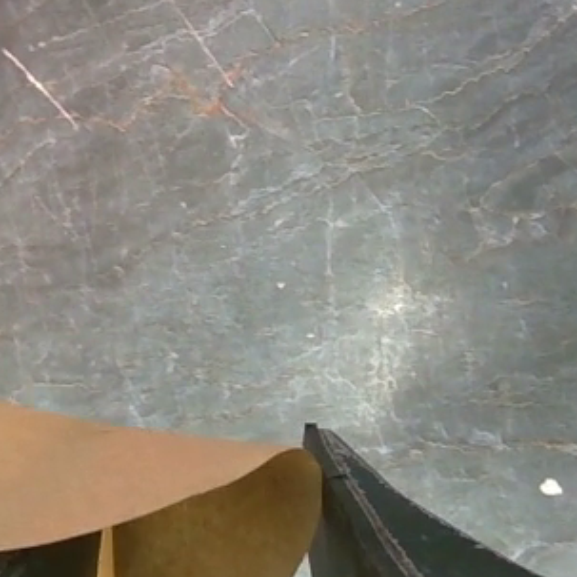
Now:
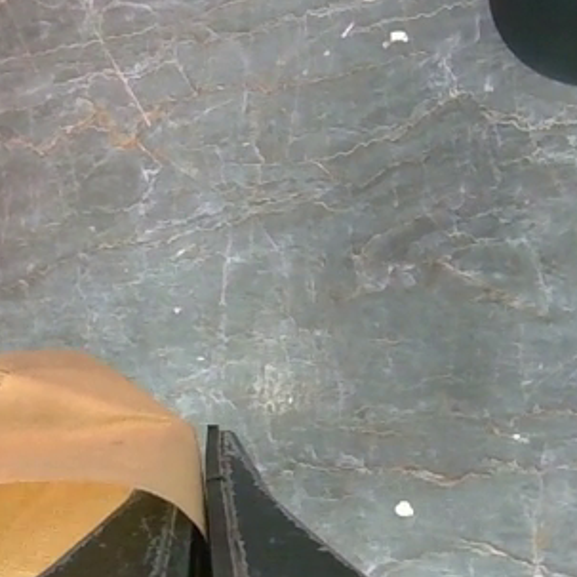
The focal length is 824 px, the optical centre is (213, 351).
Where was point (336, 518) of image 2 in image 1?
[473, 500]
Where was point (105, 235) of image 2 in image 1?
[197, 210]
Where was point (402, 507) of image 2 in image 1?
[549, 485]
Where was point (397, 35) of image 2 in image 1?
out of view
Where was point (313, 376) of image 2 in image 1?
[436, 346]
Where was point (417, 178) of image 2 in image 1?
[540, 111]
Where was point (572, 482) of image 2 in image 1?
out of view
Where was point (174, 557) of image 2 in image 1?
on the gripper
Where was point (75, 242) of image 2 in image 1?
[166, 222]
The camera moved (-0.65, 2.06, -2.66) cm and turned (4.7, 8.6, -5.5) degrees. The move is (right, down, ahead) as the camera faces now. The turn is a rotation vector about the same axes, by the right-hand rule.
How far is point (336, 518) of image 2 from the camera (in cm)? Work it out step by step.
Match in image 1: (473, 500)
Lens distortion: small
Corrected for the turn = (473, 500) rotated by (-4.7, -8.6, 5.5) degrees = (328, 583)
Shift in y = 583 − 518 = 65 px
Pixels from centre = 583 − 351 = 232 px
Depth = (focal length × move down − pixels from centre × move ahead) ÷ shift = (824 × 2.06 − 232 × (-2.66)) ÷ 65 = (1697.44 − (-617.12)) ÷ 65 = 2314.56 ÷ 65 = 35.6 cm
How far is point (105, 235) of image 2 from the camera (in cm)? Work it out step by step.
Match in image 1: (197, 210)
Lens distortion: small
Corrected for the turn = (197, 210) rotated by (-4.7, -8.6, 5.5) degrees = (83, 271)
Shift in y = 271 − 235 = 36 px
Pixels from centre = 271 − 351 = -80 px
Depth = (focal length × move down − pixels from centre × move ahead) ÷ shift = (824 × 2.06 − (-80) × (-2.66)) ÷ 36 = (1697.44 − 212.8) ÷ 36 = 1484.64 ÷ 36 = 41.2 cm
